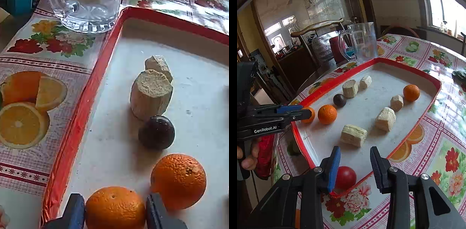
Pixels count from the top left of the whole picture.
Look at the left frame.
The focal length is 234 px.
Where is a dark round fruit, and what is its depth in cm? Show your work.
Pixel: (156, 132)
Edges: (144, 147), (170, 121)
Size in pixels = sqrt((170 - 144)**2 + (147 - 121)**2) = 37 px
True size ~ 2.6 cm
Depth = focal length * true size / size in pixels = 234 * 2.6 / 37 = 16.4 cm
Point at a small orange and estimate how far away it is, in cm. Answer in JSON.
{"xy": [114, 214], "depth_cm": 10.9}
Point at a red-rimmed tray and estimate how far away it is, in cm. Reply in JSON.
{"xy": [196, 59], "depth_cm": 26.9}
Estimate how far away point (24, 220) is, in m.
0.136
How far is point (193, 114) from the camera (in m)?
0.211
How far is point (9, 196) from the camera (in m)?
0.143
